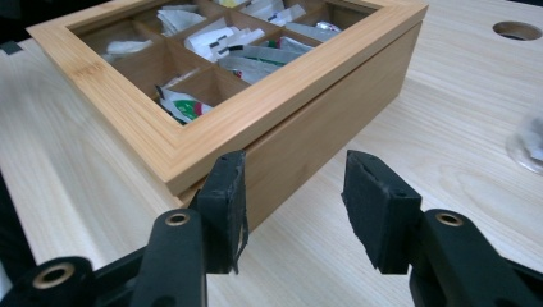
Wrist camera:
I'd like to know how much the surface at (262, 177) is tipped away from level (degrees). 90 deg
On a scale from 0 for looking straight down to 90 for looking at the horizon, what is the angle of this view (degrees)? 41 deg
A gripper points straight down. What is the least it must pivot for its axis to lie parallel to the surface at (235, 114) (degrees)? 88 deg
